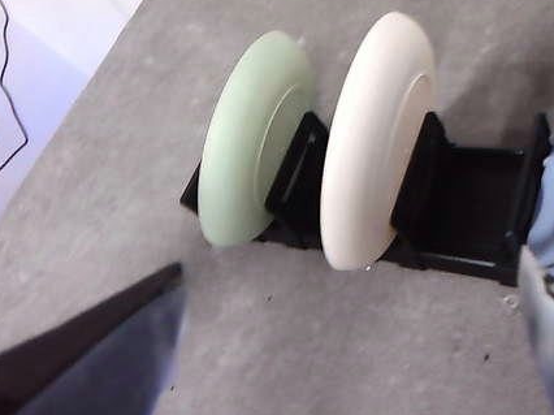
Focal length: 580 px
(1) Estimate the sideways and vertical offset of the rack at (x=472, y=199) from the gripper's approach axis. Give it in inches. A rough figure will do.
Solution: Aligning the claw with the rack at (x=472, y=199) in the gripper frame takes 4 in to the right and 5 in down.
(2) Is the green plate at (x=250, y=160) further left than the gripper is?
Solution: yep
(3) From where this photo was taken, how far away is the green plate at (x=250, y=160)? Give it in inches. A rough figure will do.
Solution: I'd say 18 in.
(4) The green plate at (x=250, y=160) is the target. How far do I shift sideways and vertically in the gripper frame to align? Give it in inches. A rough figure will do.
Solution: The sideways and vertical offset from the gripper's axis to the green plate at (x=250, y=160) is 3 in to the left and 4 in down.
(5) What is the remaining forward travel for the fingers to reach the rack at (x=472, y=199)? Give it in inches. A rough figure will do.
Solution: About 13 in, forward only.
